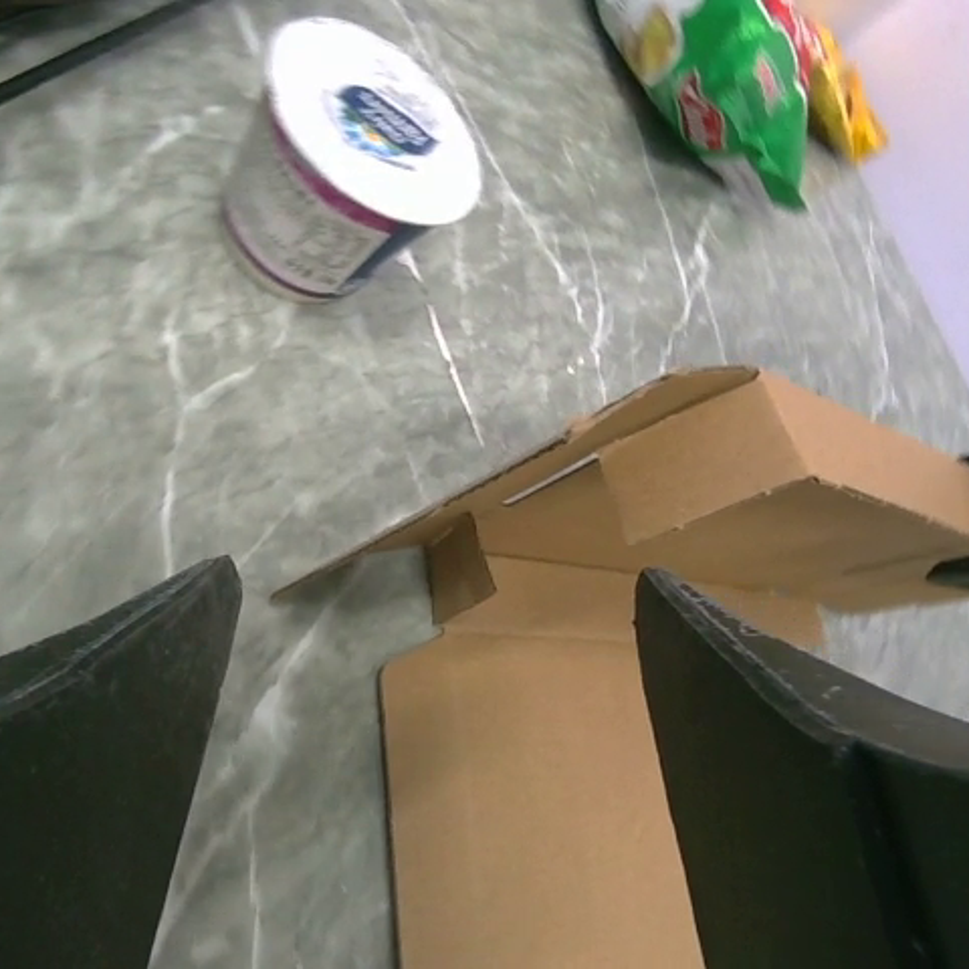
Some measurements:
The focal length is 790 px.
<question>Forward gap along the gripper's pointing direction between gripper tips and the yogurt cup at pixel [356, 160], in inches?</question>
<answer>5.1</answer>
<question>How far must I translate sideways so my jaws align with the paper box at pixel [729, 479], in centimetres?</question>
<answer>right 6.3</answer>
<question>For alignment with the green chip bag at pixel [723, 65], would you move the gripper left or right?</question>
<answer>right</answer>
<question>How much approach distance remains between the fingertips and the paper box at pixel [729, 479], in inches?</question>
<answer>1.2</answer>
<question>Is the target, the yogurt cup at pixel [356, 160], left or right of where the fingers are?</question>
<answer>left</answer>
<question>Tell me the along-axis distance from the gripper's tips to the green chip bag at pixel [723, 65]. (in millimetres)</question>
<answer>345</answer>
